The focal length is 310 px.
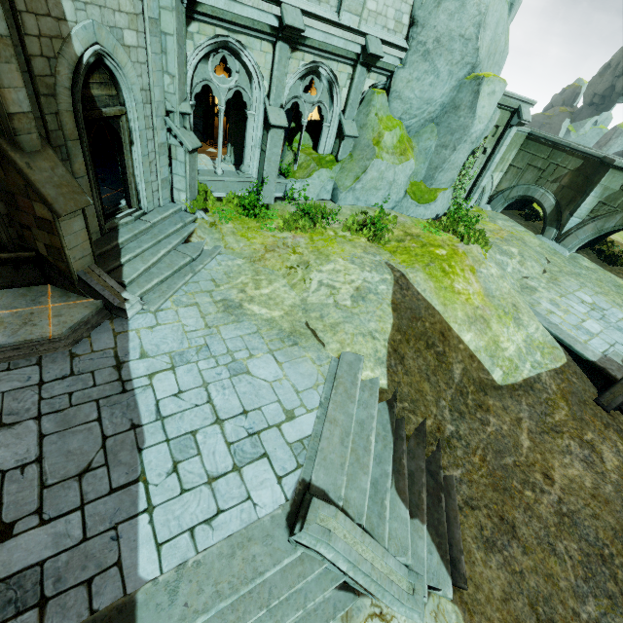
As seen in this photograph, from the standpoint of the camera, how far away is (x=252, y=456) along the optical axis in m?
5.61

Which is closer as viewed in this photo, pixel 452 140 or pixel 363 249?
pixel 363 249

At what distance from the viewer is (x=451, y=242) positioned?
41.7ft

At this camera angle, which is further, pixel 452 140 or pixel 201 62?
pixel 452 140

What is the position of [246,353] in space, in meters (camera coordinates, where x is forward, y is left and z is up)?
(7.33, 1.52, -1.00)

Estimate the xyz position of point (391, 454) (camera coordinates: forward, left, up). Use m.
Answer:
(6.57, -1.69, -3.01)

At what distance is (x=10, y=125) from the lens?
5168 mm

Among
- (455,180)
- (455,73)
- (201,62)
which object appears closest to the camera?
(201,62)

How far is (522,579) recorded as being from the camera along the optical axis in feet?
20.1

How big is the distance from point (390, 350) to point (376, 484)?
3.51 metres

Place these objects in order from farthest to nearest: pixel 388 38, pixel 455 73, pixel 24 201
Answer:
1. pixel 455 73
2. pixel 388 38
3. pixel 24 201

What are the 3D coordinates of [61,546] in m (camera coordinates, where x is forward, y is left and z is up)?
(4.16, 3.33, -3.14)

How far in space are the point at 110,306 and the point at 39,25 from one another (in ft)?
16.9

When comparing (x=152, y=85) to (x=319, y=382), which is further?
(x=152, y=85)

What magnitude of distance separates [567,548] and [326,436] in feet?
19.4

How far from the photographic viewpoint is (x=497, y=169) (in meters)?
20.0

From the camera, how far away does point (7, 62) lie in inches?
189

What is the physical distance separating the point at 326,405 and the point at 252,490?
2245 mm

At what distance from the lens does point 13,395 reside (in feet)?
17.8

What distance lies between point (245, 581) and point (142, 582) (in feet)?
4.38

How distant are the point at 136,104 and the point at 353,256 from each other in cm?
730

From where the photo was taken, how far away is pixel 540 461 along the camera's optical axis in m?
8.19

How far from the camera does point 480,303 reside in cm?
1114
